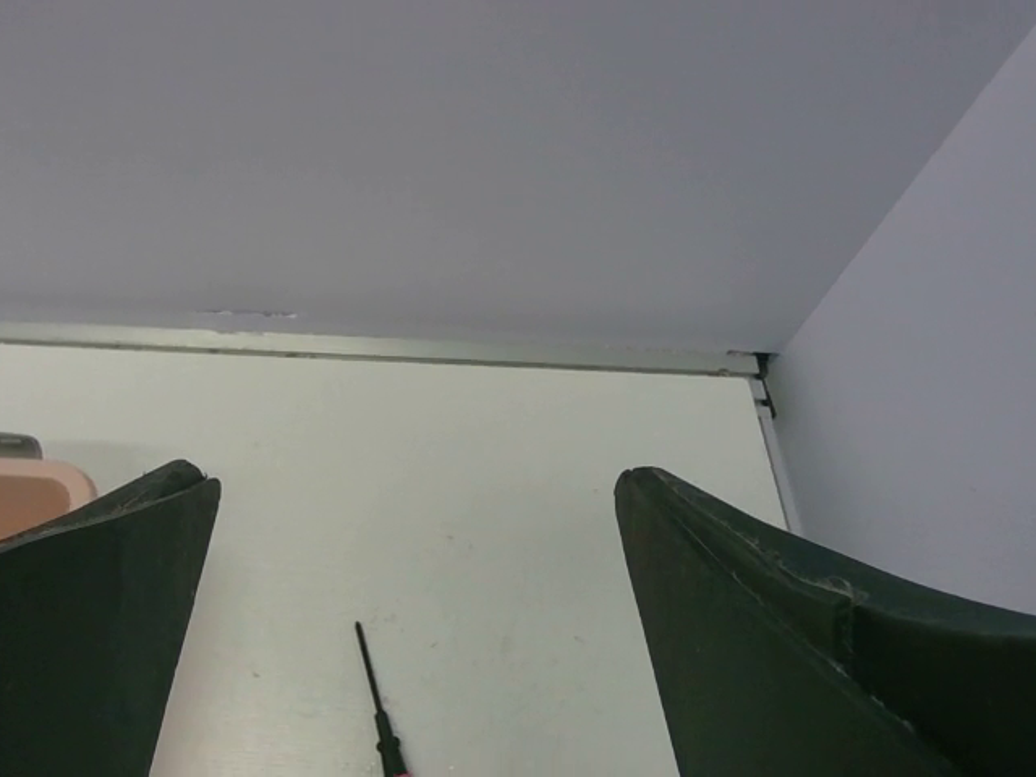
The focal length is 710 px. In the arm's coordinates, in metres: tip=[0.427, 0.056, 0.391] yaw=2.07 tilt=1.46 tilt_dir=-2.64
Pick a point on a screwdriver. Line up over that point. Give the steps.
Screwdriver: pixel (387, 729)
Where the gripper would land: (403, 735)
Offset right in the image ≈ -0.011 m
Offset up in the image ≈ 0.003 m
Image right, in the arm's axes = (cos(yaw), sin(yaw)) = (cos(2.07), sin(2.07)) = (-0.479, 0.878)
Image up, in the arm's axes = (-sin(yaw), cos(yaw)) = (-0.878, -0.479)
Move = offset right * image right + offset up * image up = -0.011 * (-0.479, 0.878) + 0.003 * (-0.878, -0.479) = (0.003, -0.011) m
New position = tip + move = (0.427, 0.056) + (0.003, -0.011) = (0.430, 0.045) m
Length of the move = sqrt(0.003^2 + (-0.011)^2) = 0.011 m
Lined up already (within 0.02 m)? 0.011 < 0.02, so yes
